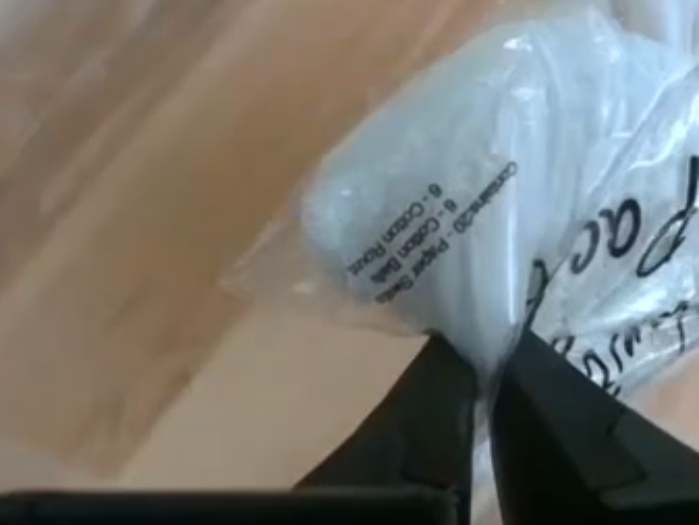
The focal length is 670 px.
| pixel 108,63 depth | 13.9 cm |
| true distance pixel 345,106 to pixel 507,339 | 8.3 cm |
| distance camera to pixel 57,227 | 14.4 cm |
